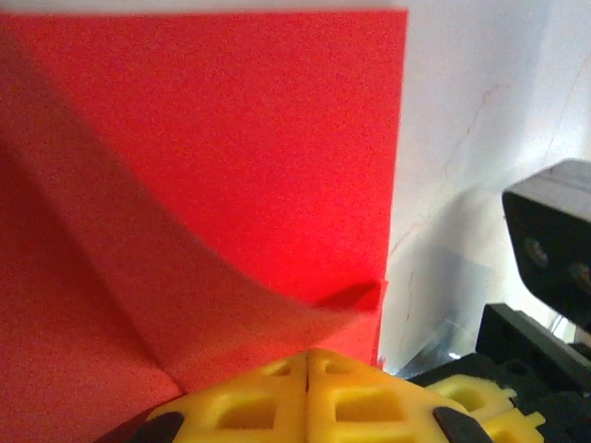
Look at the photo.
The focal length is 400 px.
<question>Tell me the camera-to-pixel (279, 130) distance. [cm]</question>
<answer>6.9 centimeters</answer>
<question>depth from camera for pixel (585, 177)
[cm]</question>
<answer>10.7 centimeters</answer>
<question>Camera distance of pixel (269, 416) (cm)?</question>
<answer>7.1 centimeters</answer>
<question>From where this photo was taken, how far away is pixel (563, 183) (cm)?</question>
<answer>11.0 centimeters</answer>
